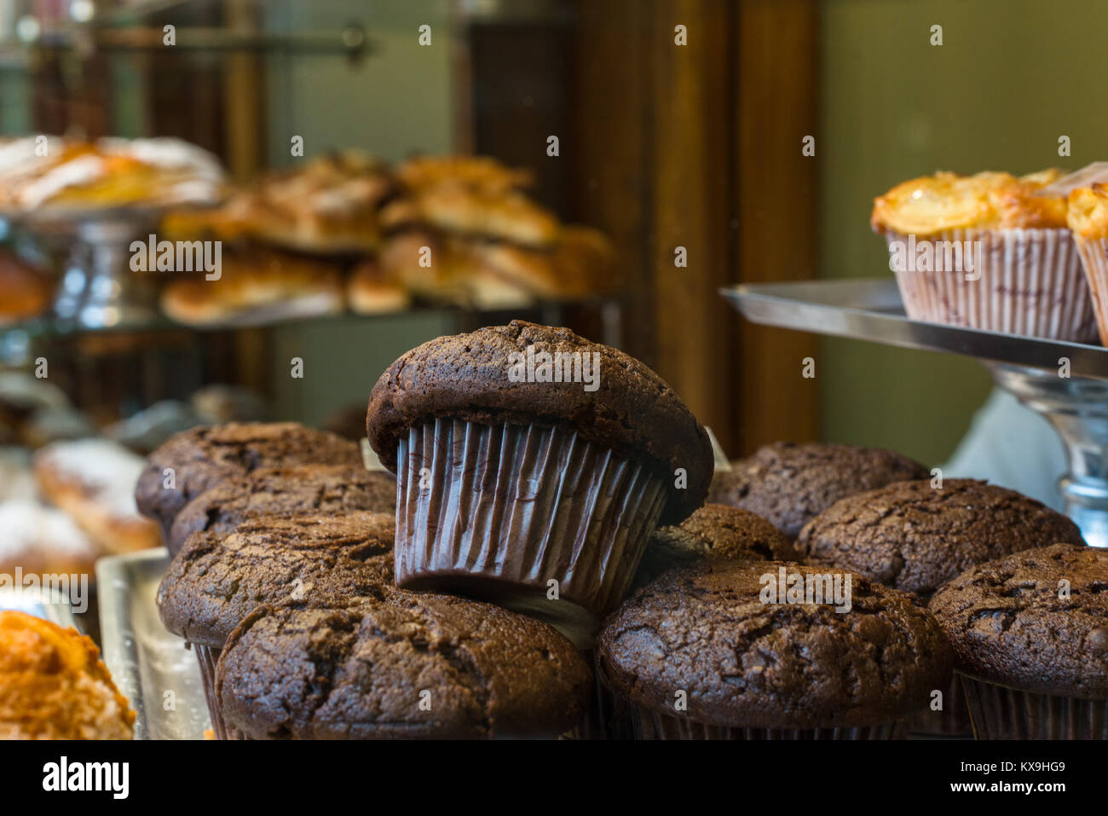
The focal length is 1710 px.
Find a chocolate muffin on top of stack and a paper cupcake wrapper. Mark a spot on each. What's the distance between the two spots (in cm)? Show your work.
Chocolate muffin on top of stack: pixel (533, 467), depth ≈ 44.9 cm
Paper cupcake wrapper: pixel (708, 731), depth ≈ 43.4 cm
Gap in the image plane ≈ 8.0 cm
Depth gap = 44.9 − 43.4 = 1.5 cm
Straight-line distance = √(gap in the image plane² + depth gap²) = √(8.0² + 1.5²) = 8.1 cm
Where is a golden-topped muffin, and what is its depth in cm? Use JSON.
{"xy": [970, 204], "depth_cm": 55.5}
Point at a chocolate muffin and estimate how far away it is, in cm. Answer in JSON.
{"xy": [399, 671], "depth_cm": 41.9}
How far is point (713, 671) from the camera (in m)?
0.427
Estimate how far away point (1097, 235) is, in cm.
49.8
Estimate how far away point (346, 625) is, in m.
0.433
